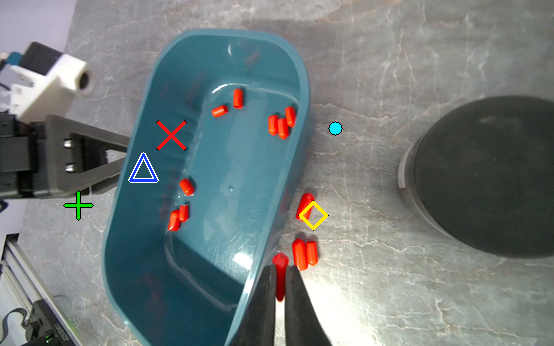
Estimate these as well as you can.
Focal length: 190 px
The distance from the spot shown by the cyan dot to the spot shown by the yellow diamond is 8 centimetres.
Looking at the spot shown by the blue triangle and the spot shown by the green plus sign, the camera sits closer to the spot shown by the blue triangle.
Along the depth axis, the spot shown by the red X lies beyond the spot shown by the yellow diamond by 4 centimetres.
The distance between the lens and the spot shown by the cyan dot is 18 centimetres.
